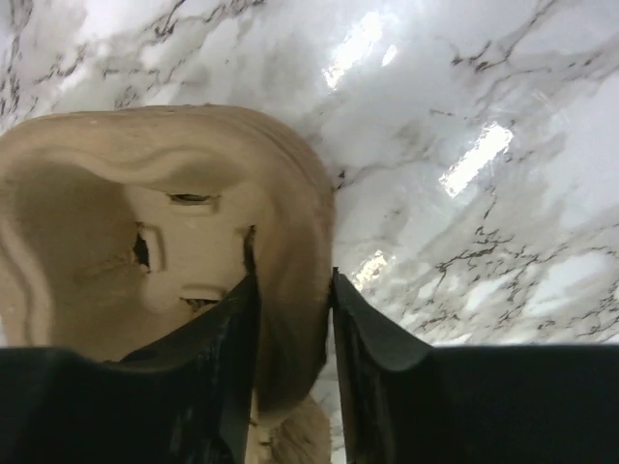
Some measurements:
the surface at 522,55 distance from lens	14.8 cm.
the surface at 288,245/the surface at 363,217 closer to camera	The surface at 288,245.
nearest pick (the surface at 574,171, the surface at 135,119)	The surface at 135,119.
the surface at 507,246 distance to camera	17.5 cm.
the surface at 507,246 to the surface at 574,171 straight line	4.2 cm.
